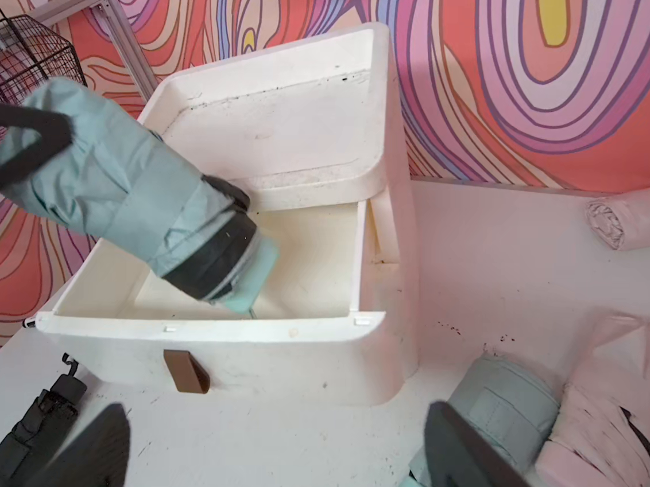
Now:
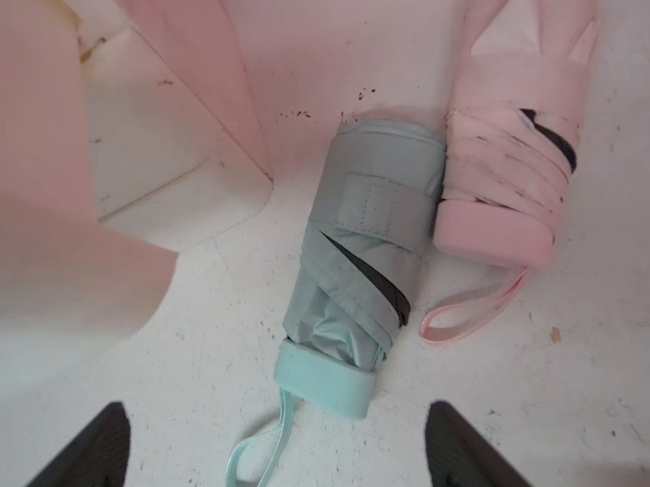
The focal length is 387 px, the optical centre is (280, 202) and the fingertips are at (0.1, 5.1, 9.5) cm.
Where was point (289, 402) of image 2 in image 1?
out of view
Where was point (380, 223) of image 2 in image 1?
[500, 432]
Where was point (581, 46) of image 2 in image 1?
out of view
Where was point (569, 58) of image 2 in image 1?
out of view
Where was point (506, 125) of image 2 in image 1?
[607, 412]
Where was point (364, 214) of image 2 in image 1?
[490, 420]
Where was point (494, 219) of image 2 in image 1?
[584, 471]
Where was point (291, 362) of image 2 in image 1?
out of view
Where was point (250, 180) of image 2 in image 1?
[411, 356]
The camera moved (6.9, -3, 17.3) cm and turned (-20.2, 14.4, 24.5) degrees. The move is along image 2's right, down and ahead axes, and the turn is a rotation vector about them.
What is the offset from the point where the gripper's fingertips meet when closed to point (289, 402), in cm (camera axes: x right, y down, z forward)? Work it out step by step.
Match in image 1: out of view, so can't triangulate
Estimated depth ~ 22.3 cm
Right of the camera ~ 0.5 cm
Down from the camera ~ 10.8 cm
Offset = (right, down, depth) - fingertips = (0.5, 10.8, 22.3) - (0.1, 5.1, 9.5) = (0.4, 5.7, 12.8) cm
Between the fingers? no
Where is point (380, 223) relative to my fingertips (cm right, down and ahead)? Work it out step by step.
Match in image 1: (500, 432)
Lens distortion: small, but non-square pixels can throw off triangulation
Estimated depth ~ 21.3 cm
Right of the camera = (x - centre x) * depth / focal length = (380 - 280) * 21.3 / 387 = 5.5 cm
Down from the camera = (y - centre y) * depth / focal length = (223 - 202) * 21.3 / 387 = 1.2 cm
Offset = (right, down, depth) - fingertips = (5.5, 1.2, 21.3) - (0.1, 5.1, 9.5) = (5.4, -3.9, 11.8) cm
Between the fingers? no
